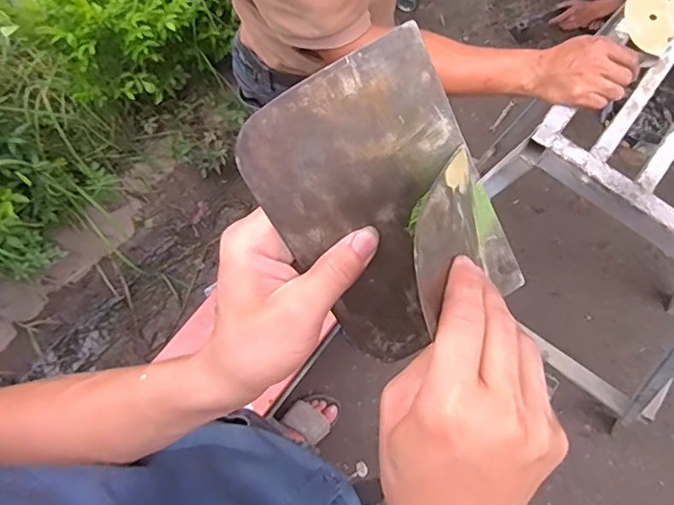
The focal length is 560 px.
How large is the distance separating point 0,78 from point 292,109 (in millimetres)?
1452

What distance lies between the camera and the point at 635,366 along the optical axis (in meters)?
1.460

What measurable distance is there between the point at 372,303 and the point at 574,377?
105.6 cm

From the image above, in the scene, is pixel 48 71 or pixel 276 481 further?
pixel 48 71

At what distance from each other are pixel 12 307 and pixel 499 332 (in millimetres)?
1582

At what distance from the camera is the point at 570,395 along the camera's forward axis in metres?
1.439

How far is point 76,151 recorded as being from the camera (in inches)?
62.80

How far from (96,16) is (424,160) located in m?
1.244

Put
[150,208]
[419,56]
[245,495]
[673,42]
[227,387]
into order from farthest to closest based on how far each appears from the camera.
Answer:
[150,208], [673,42], [245,495], [227,387], [419,56]

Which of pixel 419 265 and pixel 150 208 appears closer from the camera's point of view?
pixel 419 265

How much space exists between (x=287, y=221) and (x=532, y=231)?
1.425 metres

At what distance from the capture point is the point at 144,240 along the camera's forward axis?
66.12 inches

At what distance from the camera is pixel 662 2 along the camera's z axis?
0.642m

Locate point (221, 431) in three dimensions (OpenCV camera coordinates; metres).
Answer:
(-0.103, 0.163, 0.546)

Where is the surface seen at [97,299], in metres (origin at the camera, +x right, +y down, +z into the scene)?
(-0.647, 0.120, 1.622)

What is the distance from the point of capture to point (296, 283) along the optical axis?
309mm

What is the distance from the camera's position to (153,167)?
65.85 inches

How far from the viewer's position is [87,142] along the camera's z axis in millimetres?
1602

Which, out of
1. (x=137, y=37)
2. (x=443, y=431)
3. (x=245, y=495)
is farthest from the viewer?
(x=137, y=37)

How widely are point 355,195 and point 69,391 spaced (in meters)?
0.228

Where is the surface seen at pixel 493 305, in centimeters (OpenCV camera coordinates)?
(7.8, 2.6, 27.4)

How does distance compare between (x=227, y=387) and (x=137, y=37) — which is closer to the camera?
(x=227, y=387)

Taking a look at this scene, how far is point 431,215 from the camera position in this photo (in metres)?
0.270
